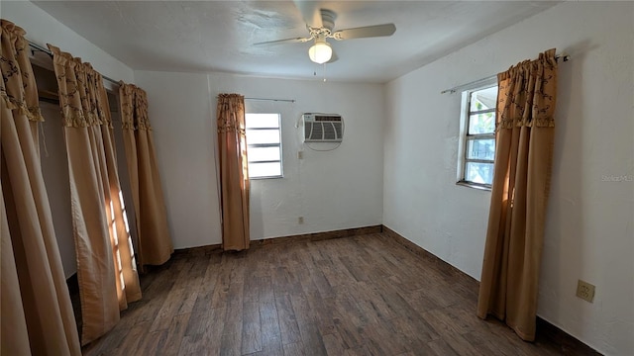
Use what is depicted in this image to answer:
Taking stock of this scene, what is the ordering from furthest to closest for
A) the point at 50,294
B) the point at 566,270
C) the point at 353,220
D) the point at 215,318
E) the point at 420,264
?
the point at 353,220
the point at 420,264
the point at 215,318
the point at 566,270
the point at 50,294

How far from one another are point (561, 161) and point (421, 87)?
1.63 m

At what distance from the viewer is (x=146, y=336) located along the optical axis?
1.81 m

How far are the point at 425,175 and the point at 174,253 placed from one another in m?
3.27

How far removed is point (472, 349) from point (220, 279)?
7.52 feet

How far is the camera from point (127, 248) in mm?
2080

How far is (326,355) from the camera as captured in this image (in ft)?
5.34

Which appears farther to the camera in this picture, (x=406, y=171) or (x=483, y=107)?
(x=406, y=171)

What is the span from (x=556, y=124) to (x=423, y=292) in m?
1.70

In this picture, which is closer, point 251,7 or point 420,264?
point 251,7

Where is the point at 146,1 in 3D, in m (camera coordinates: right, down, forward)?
(-1.04, -1.07, 1.47)

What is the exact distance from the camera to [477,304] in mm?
2020

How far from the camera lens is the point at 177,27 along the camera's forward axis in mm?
1793

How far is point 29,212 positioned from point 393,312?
2.43 meters

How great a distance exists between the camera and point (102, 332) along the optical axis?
177cm

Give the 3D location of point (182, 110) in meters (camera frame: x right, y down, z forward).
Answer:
(-1.62, -0.82, 2.92)

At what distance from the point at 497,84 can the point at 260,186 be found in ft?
9.03

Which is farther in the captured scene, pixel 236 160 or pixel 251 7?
pixel 236 160

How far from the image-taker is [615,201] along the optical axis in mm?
1393

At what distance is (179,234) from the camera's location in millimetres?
3100

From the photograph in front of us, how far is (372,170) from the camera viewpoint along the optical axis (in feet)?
12.3

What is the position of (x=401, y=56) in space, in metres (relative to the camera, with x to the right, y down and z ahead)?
(0.87, -1.25, 2.50)

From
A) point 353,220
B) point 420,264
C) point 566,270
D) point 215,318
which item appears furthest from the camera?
point 353,220
